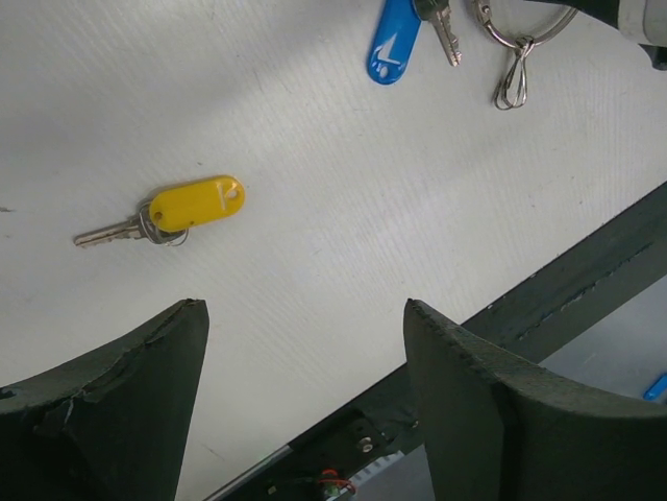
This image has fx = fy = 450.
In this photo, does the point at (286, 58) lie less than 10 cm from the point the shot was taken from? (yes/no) no
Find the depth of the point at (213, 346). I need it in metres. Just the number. 0.286
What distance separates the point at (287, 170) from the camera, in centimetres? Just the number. 24.4
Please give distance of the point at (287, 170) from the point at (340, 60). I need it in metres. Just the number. 0.062
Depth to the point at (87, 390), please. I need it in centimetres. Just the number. 7.2
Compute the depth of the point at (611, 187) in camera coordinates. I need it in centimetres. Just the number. 36.2
